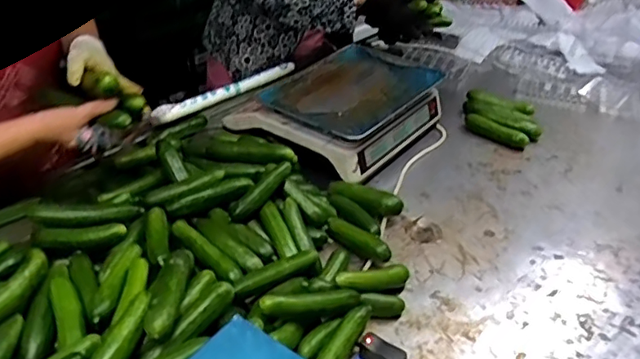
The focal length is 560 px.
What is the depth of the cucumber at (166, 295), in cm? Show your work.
Edge pixels: (182, 249), (152, 339)
True span ≈ 10.8 cm
Span in the image = √((182 - 152)² + (339 - 249)²) = 95 px
Distance = focal length · true span / span in the image = 560 · 10.8 / 95 = 63.7 cm
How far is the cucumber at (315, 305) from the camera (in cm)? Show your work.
Edge pixels: (259, 308), (360, 299)
True span ≈ 11.9 cm
Span in the image = √((360 - 259)² + (308 - 299)²) = 101 px
Distance = focal length · true span / span in the image = 560 · 11.9 / 101 = 66.0 cm
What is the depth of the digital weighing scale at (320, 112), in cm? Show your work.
Edge pixels: (224, 117), (441, 117)
True span ≈ 42.4 cm
Span in the image = 441 - 224 = 217 px
Distance = focal length · true span / span in the image = 560 · 42.4 / 217 = 109.4 cm
